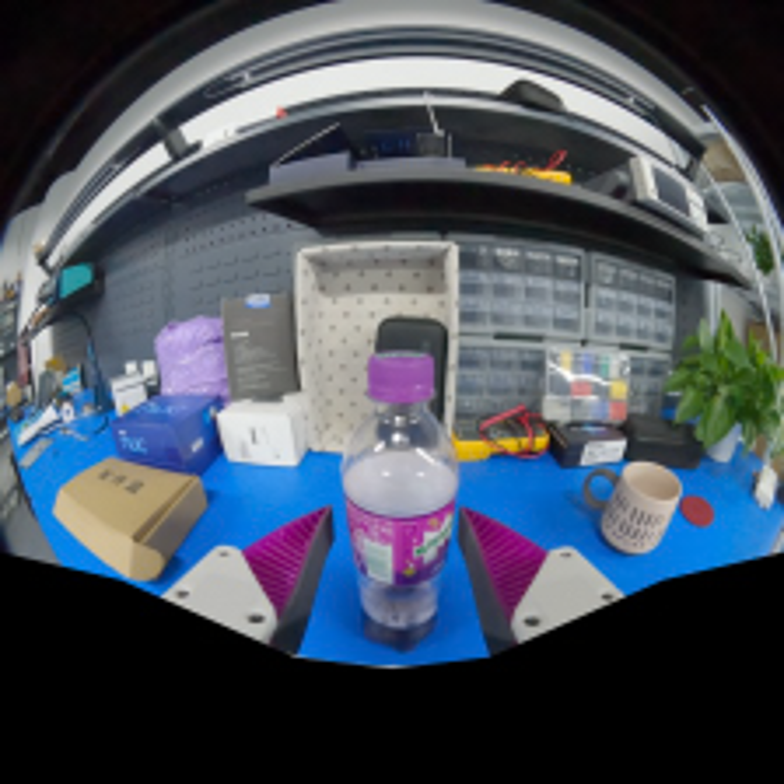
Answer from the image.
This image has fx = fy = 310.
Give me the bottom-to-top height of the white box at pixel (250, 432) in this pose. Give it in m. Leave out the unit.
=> 0.094
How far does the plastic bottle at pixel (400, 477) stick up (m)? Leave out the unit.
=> 0.235
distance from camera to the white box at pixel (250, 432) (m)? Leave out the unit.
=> 0.470
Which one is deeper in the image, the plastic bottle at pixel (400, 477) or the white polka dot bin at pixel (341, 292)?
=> white polka dot bin
